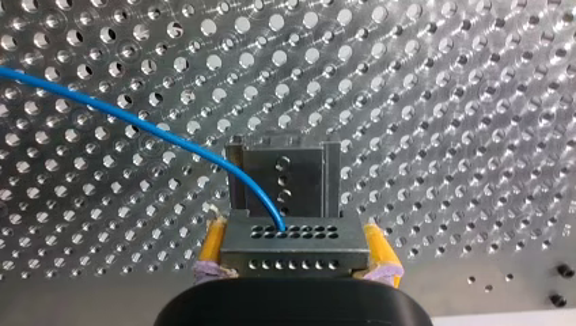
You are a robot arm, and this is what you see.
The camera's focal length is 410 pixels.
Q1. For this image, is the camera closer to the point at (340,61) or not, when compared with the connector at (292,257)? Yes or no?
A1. no

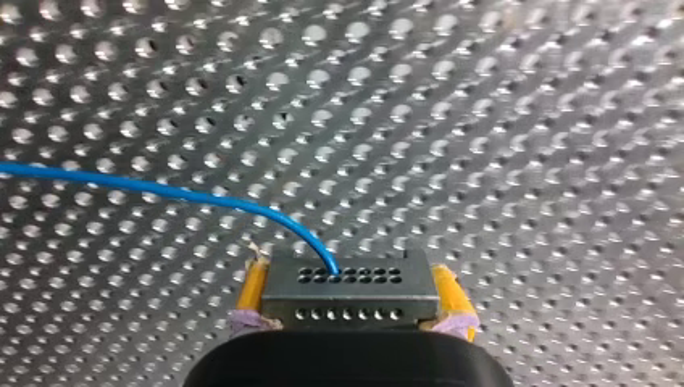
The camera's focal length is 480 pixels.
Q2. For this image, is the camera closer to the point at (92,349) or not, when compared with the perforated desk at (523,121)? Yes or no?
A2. no

